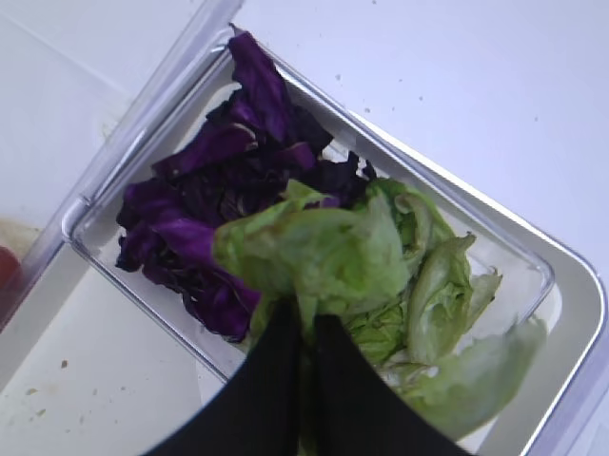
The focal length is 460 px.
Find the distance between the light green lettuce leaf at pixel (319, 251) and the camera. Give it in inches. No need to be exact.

4

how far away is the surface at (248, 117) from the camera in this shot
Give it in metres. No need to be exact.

0.24

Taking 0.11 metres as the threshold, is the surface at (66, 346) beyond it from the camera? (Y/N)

Y.

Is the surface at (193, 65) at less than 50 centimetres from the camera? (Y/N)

Y.

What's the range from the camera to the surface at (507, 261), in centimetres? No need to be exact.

26

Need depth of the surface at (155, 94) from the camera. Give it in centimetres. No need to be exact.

28

